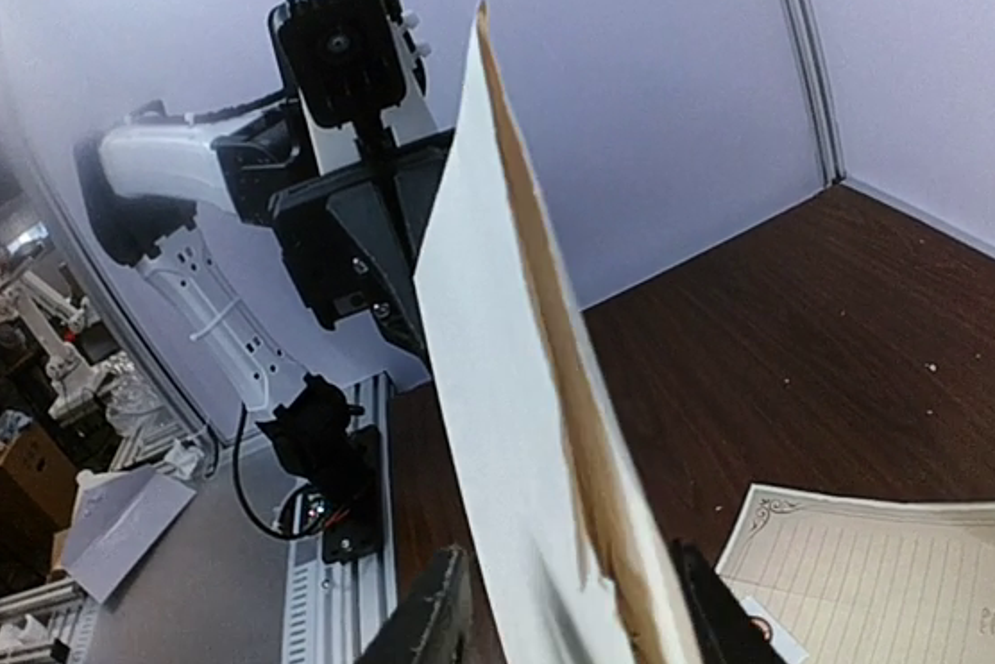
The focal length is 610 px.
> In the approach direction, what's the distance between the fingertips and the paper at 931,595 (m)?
Still 0.129 metres.
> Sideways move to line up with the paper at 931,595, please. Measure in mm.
250 millimetres to the right.
